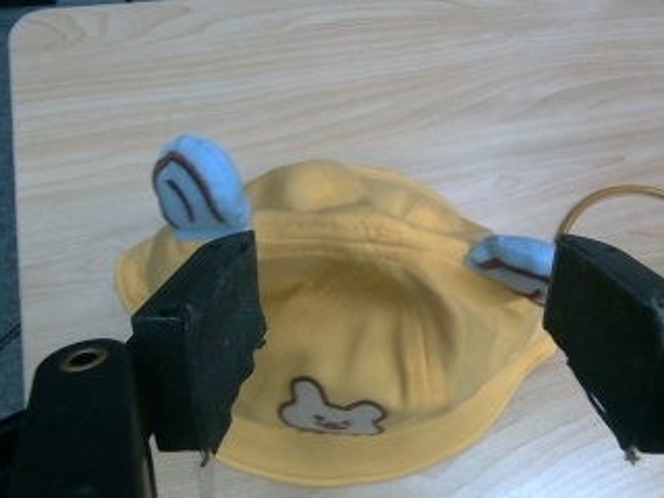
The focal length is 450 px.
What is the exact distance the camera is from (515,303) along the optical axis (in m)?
0.16

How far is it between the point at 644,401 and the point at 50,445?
0.277ft

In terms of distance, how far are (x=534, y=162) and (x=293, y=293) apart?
0.24m

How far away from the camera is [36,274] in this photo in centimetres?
26.5

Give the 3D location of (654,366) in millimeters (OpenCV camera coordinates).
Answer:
(51, 18, 67)

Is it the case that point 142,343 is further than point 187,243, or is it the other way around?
point 187,243

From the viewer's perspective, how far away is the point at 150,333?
7.0cm

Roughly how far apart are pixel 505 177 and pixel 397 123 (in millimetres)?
87

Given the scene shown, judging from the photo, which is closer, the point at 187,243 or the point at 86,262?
the point at 187,243

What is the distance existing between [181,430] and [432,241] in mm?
99

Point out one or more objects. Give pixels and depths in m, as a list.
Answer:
- hat (360, 333): 0.167 m

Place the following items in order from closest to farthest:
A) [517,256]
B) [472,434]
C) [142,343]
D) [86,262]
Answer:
1. [142,343]
2. [517,256]
3. [472,434]
4. [86,262]

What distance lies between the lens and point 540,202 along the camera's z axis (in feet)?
1.02

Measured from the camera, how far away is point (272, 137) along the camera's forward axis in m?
0.31

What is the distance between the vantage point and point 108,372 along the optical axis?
6.6 cm

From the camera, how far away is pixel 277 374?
0.576ft

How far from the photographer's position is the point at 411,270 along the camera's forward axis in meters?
0.15

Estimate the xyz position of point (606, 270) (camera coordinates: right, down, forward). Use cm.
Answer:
(5.0, 0.4, 7.9)
